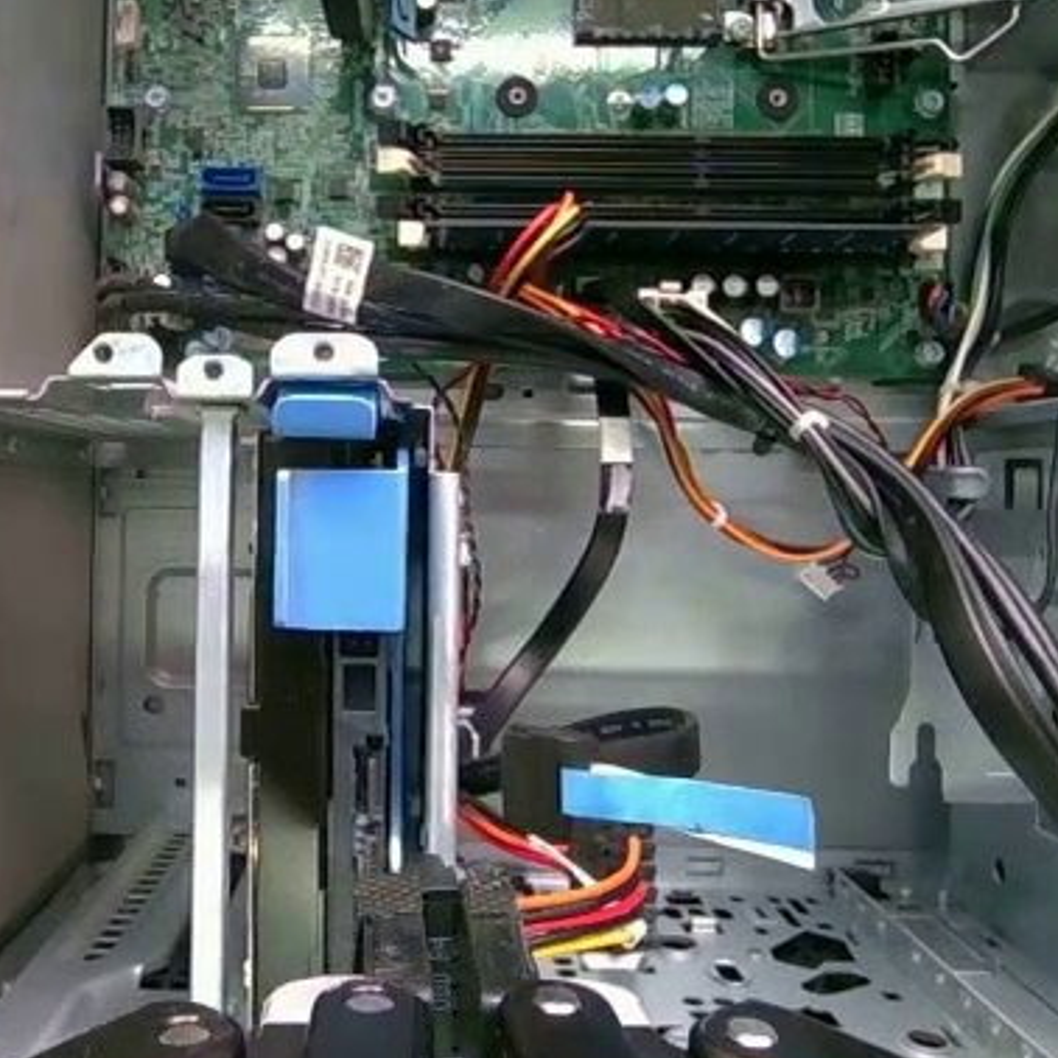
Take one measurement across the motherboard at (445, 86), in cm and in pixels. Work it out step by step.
True size ≈ 24.3 cm
Endpoints: (110, 86), (953, 86)
Size in pixels = 953 - 110 = 843 px
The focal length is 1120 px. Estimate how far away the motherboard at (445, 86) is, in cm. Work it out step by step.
Distance from the camera = focal length · true size / size in pixels = 1120 · 24.3 / 843 = 32.3 cm
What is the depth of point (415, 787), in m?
0.190
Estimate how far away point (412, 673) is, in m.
0.189
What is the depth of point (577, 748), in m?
0.156
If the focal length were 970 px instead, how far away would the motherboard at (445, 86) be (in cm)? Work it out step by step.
Distance from the camera = focal length · true size / size in pixels = 970 · 24.3 / 843 = 28.0 cm
